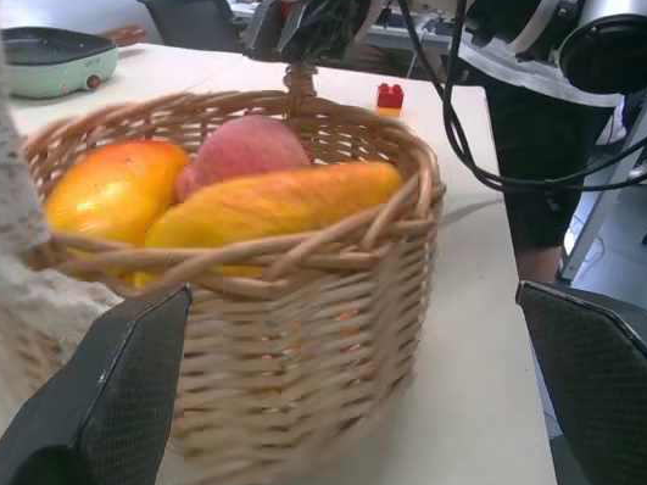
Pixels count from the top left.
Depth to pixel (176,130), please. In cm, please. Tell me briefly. The depth is 30.3 cm.
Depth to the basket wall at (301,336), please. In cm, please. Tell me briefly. The depth is 15.8 cm.
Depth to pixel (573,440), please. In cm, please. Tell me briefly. The depth is 8.2 cm.
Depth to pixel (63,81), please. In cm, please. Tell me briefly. The depth is 60.3 cm.
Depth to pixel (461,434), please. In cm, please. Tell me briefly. The depth is 22.5 cm.
